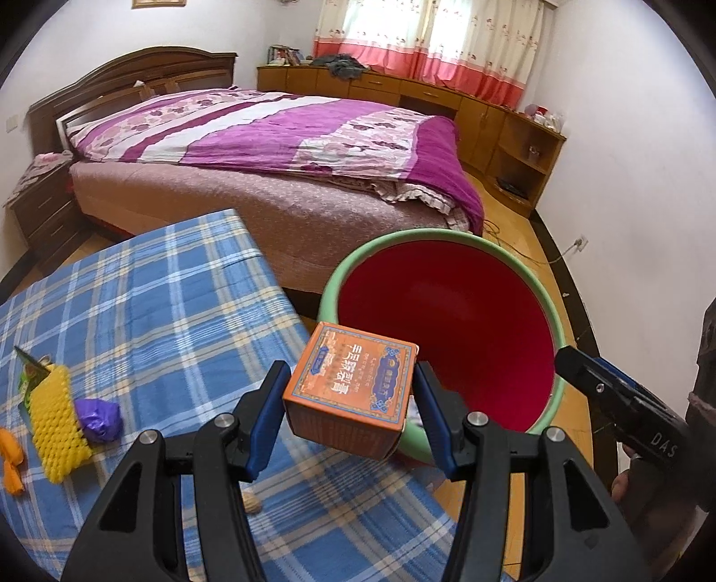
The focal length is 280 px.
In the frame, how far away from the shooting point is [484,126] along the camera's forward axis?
202.8cm

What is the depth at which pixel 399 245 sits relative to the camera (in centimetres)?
29.4

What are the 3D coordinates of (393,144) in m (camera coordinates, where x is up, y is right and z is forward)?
(0.522, 0.133, 0.839)

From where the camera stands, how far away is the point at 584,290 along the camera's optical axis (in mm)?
1076

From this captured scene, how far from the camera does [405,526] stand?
0.416 feet

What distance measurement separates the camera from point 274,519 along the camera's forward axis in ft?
0.393

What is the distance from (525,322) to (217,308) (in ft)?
1.062

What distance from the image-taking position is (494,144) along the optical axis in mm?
2055

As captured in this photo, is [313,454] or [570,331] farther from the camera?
[570,331]

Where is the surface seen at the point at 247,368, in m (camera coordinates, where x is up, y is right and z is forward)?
(-0.055, -0.081, 0.191)

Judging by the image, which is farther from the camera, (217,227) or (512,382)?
(217,227)

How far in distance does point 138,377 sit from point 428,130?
124.7 cm

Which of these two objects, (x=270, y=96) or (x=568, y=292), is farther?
(x=270, y=96)

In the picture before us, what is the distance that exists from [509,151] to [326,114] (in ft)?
5.577

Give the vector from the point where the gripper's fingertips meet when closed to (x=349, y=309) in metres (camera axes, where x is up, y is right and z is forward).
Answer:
(0.022, -0.005, 0.137)

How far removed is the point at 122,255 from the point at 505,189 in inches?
101.04

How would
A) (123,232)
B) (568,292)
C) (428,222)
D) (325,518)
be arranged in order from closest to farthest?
(325,518) < (428,222) < (123,232) < (568,292)

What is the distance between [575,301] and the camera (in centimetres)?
112.9

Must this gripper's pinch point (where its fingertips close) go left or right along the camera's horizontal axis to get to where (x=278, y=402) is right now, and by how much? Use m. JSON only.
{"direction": "left", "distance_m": 0.029}

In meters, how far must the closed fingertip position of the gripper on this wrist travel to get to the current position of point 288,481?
0.091

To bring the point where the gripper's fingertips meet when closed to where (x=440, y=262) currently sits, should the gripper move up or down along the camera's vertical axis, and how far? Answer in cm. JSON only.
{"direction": "up", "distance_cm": 7.5}

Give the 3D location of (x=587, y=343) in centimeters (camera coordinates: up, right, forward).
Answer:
(-22.3, 110.3, 94.5)

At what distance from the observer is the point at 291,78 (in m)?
2.299

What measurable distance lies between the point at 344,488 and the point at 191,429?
0.362 ft

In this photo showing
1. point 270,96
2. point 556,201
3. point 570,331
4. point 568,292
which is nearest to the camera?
point 570,331

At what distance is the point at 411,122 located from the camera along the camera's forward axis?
1140mm

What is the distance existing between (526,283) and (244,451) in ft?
1.012
